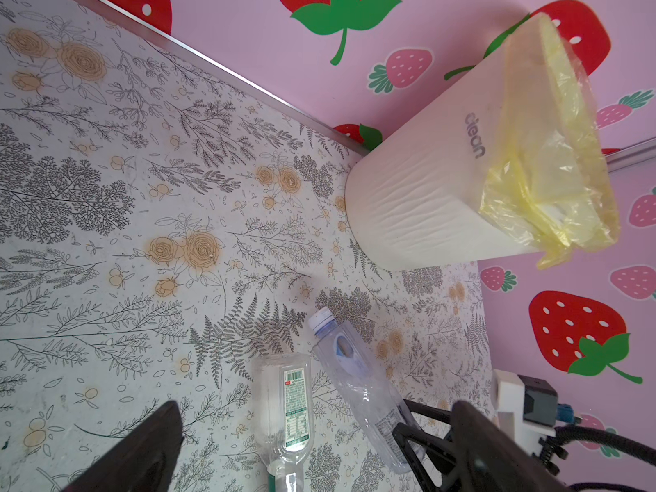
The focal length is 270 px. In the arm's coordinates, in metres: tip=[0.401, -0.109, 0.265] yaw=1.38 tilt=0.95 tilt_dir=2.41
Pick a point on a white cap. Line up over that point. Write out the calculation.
White cap: at (323, 316)
Spot straight below the gripper: (176, 374)
Gap right in the image ≈ 0.178 m
Gap up in the image ≈ 0.064 m
Image right, in the arm's axes = (cos(yaw), sin(yaw)) = (cos(1.38), sin(1.38)) = (0.190, 0.982)
Image up, in the arm's axes = (-sin(yaw), cos(yaw)) = (-0.982, 0.190)
Move = gap right × image right + gap up × image up = 0.178 × (0.190, 0.982) + 0.064 × (-0.982, 0.190) = (-0.029, 0.187) m
Goal = tip + move = (0.401, -0.109) + (-0.029, 0.187) = (0.372, 0.078) m
Distance to move = √((-0.029)² + 0.187²) = 0.189 m
Lined up to begin with (within 0.02 m)? 0.189 ≥ 0.02, so no
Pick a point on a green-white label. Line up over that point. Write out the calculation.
Green-white label: at (295, 398)
Spot straight below the gripper: (176, 374)
Gap right in the image ≈ 0.116 m
Gap up in the image ≈ -0.026 m
Image right, in the arm's axes = (cos(yaw), sin(yaw)) = (cos(1.38), sin(1.38)) = (0.190, 0.982)
Image up, in the arm's axes = (-sin(yaw), cos(yaw)) = (-0.982, 0.190)
Move = gap right × image right + gap up × image up = 0.116 × (0.190, 0.982) + (-0.026) × (-0.982, 0.190) = (0.048, 0.109) m
Goal = tip + move = (0.401, -0.109) + (0.048, 0.109) = (0.449, 0.000) m
Distance to move = √(0.048² + 0.109²) = 0.119 m
Lined up to begin with (within 0.02 m)? 0.119 ≥ 0.02, so no
